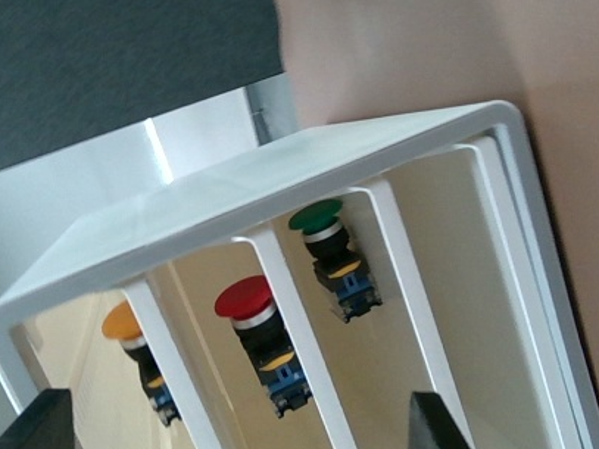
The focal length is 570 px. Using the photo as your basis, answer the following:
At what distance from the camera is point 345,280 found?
0.378 meters

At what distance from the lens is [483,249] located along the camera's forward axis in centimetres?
36.0

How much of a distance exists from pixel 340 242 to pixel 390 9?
17.4cm

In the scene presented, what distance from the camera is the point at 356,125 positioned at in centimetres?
47.1

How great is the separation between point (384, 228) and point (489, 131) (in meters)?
0.080

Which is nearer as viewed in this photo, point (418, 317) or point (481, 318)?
point (418, 317)

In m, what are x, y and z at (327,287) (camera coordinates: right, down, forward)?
(0.018, 0.042, 0.383)

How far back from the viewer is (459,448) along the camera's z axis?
12.3cm

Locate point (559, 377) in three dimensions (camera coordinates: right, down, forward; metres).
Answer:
(0.155, 0.091, 0.347)

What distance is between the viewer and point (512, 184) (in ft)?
1.047

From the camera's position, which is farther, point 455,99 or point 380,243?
point 455,99

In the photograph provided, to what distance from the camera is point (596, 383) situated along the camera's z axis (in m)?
0.347

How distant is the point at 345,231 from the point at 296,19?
0.316 m

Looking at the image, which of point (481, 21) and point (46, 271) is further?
point (481, 21)

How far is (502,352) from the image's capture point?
1.280 ft

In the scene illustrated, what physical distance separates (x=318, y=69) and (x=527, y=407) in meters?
0.377

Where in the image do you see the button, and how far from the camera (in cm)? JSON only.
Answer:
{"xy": [122, 321], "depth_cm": 32.6}

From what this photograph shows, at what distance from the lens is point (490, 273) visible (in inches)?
14.37
